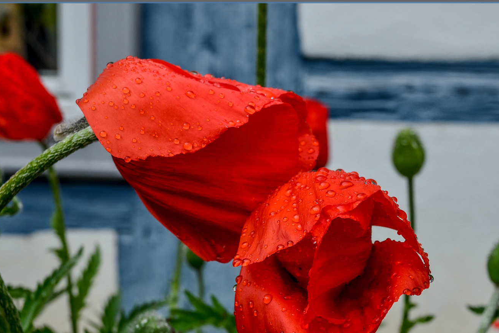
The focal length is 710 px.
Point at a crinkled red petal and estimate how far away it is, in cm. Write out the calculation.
Pixel: (167, 108)
Opposite edges: (78, 105), (303, 121)
Apparent span = √((303 − 78)² + (121 − 105)²) = 226 px
Actual span ≈ 6.4 cm
Depth = focal length × actual span ÷ apparent span = 710 × 6.4 ÷ 226 = 20.1 cm
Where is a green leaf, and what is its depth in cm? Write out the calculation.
Pixel: (44, 293)
Opposite edges: (21, 324), (80, 248)
Apparent span = √((80 − 21)² + (324 − 248)²) = 96 px
Actual span ≈ 4.1 cm
Depth = focal length × actual span ÷ apparent span = 710 × 4.1 ÷ 96 = 30.3 cm
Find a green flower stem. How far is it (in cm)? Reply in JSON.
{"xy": [406, 310], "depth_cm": 31.8}
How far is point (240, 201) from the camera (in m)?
0.211
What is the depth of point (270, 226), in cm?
19.7
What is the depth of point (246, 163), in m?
0.209
